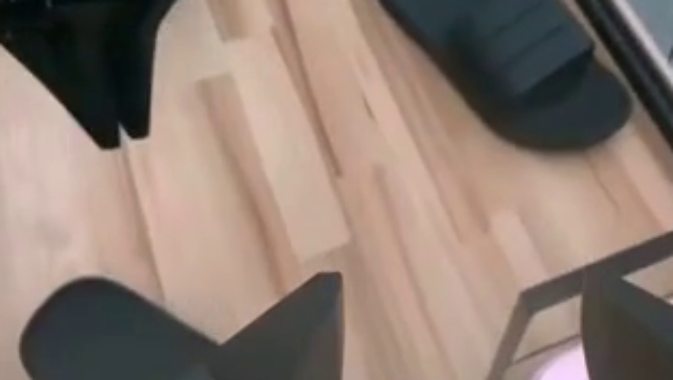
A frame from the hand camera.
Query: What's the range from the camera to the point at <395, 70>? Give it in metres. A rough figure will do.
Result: The depth is 0.57 m.
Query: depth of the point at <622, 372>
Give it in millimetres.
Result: Somewhere near 88 mm.
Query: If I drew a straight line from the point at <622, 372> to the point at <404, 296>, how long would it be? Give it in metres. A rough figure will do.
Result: They're about 0.40 m apart.
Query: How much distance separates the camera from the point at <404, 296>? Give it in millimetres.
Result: 483 mm or so.
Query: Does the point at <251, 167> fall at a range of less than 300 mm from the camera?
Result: No
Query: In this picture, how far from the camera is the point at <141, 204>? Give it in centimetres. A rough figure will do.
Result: Close to 53 cm.
